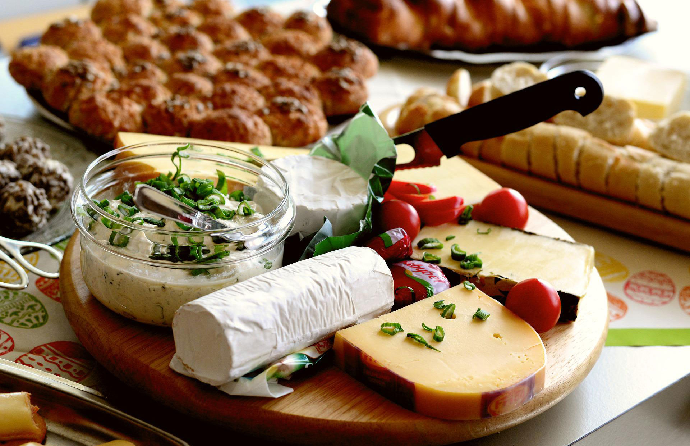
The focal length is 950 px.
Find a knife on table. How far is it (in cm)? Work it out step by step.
Location: (503, 115)
Edge pixels: (395, 167), (600, 82)
Apparent span = sqrt((600 - 395)**2 + (167 - 82)**2) = 222 px
Real span ~ 13.6 cm
Depth = focal length * real span / apparent span = 950 * 13.6 / 222 = 58.2 cm
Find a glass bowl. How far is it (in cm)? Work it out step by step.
Location: (168, 249)
Edge pixels: (81, 251), (293, 204)
Apparent span = sqrt((293 - 81)**2 + (251 - 204)**2) = 217 px
Real span ~ 11.8 cm
Depth = focal length * real span / apparent span = 950 * 11.8 / 217 = 51.7 cm
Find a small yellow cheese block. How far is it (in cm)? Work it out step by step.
Location: (459, 362)
Edge pixels: (335, 351), (544, 364)
Apparent span = sqrt((544 - 335)**2 + (364 - 351)**2) = 209 px
Real span ~ 10.9 cm
Depth = focal length * real span / apparent span = 950 * 10.9 / 209 = 49.5 cm
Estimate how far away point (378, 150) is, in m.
0.622
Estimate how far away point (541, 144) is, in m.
0.735
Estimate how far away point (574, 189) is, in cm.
73.1
